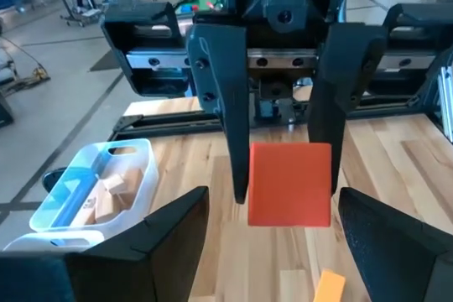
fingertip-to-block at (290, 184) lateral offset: 0.4 cm to the right
